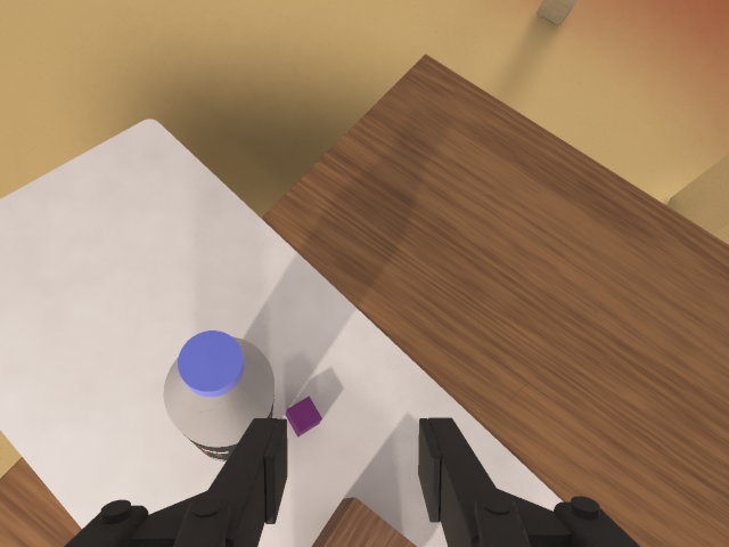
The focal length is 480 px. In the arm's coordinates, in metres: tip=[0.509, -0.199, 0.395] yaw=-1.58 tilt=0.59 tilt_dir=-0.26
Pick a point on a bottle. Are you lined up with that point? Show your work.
Bottle: at (214, 376)
Where the gripper would land: (293, 488)
Error right in the picture ≈ -0.049 m
Error up in the picture ≈ 0.042 m
Picture right, in the arm's axes = (cos(yaw), sin(yaw)) = (cos(-1.58), sin(-1.58)) = (-0.009, -1.000)
Picture up, in the arm's axes = (-sin(yaw), cos(yaw)) = (1.000, -0.009)
Move = error right × picture right + error up × picture up = -0.049 × (-0.009, -1.000) + 0.042 × (1.000, -0.009) = (0.042, 0.049) m
New position = tip + move = (0.509, -0.199) + (0.042, 0.049) = (0.551, -0.150) m
Length of the move = √(0.042² + 0.049²) = 0.065 m
Lined up (within 0.02 m)? 0.065 ≥ 0.02, so no
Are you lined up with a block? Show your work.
Block: at (303, 416)
Where the gripper would land: (293, 488)
Error right in the picture ≈ 0.004 m
Error up in the picture ≈ 0.051 m
Picture right, in the arm's axes = (cos(yaw), sin(yaw)) = (cos(-1.58), sin(-1.58)) = (-0.009, -1.000)
Picture up, in the arm's axes = (-sin(yaw), cos(yaw)) = (1.000, -0.009)
Move = error right × picture right + error up × picture up = 0.004 × (-0.009, -1.000) + 0.051 × (1.000, -0.009) = (0.051, -0.004) m
New position = tip + move = (0.509, -0.199) + (0.051, -0.004) = (0.560, -0.203) m
Length of the move = √(0.051² + (-0.004)²) = 0.051 m
Lined up (within 0.02 m)? 0.051 ≥ 0.02, so no
